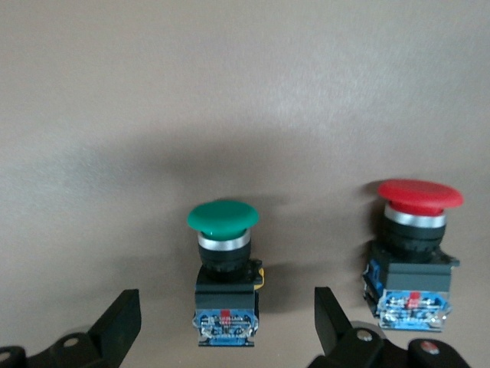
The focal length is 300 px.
[INFO] the red-capped button located at column 414, row 197 left-right relation to gripper: right
[INFO] alignment offset from the gripper axis to the green button located at column 223, row 220 (m): left by 0.00, then up by 0.04
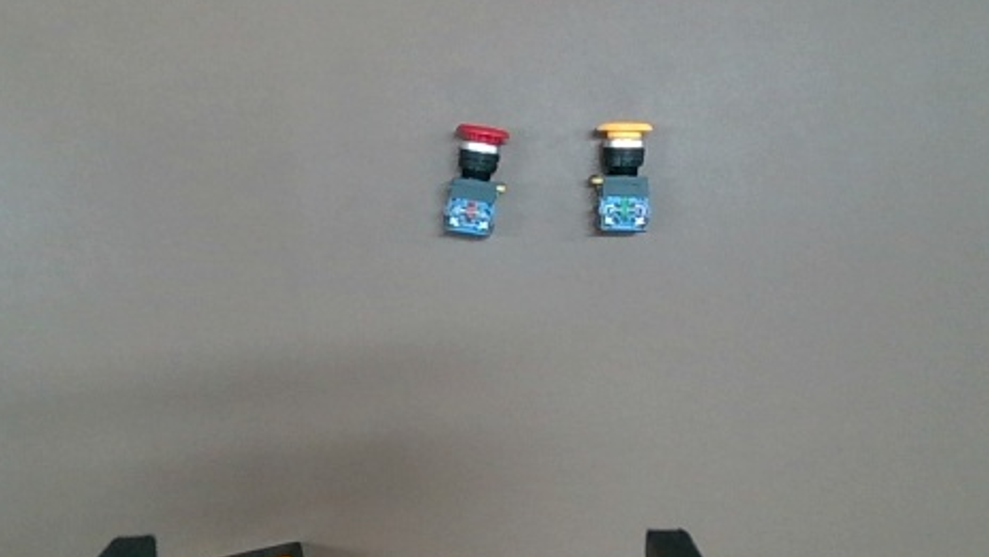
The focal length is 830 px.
[INFO] the red-capped button left-right relation to gripper: right
